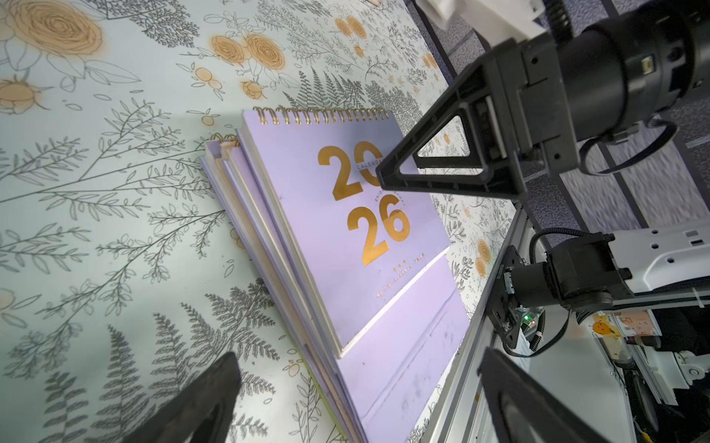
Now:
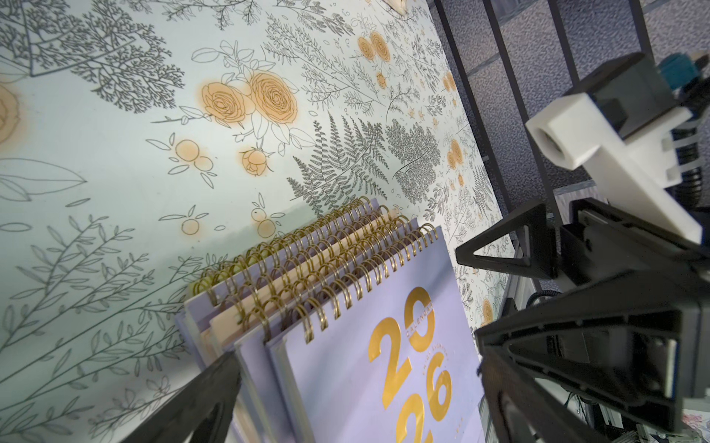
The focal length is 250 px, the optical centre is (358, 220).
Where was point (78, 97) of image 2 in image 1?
[134, 33]
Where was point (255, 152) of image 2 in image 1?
[252, 83]
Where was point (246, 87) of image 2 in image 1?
[244, 41]
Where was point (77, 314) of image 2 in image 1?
[138, 152]
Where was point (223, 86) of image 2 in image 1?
[227, 39]
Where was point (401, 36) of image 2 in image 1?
[377, 21]
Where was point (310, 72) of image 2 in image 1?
[294, 38]
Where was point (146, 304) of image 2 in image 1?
[180, 158]
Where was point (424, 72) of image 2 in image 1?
[402, 50]
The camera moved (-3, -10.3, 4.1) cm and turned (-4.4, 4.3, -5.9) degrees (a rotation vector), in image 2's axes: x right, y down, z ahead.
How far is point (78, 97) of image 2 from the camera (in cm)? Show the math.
In image 1: (134, 33)
Lens distortion: small, but non-square pixels can throw off triangulation
Depth by eye ≈ 11.6 cm
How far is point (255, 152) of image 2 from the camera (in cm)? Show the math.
In image 1: (252, 83)
Lens distortion: small, but non-square pixels can throw off triangulation
Depth by eye ≈ 17.4 cm
